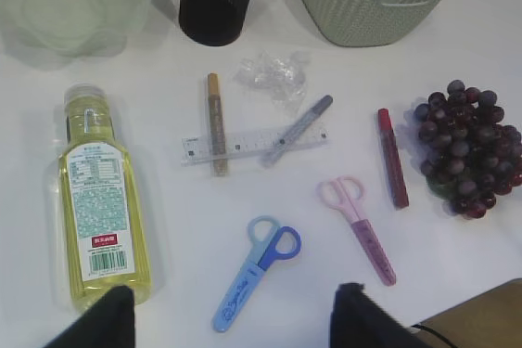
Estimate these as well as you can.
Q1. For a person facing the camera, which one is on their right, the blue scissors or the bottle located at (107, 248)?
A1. the bottle

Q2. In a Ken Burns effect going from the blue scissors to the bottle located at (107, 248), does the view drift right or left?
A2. left

